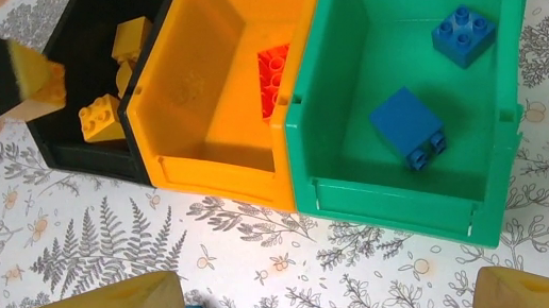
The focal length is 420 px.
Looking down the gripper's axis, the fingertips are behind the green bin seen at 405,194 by 12.7 centimeters.
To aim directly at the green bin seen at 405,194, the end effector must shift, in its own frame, down.
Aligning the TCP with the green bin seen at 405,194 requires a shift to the right.
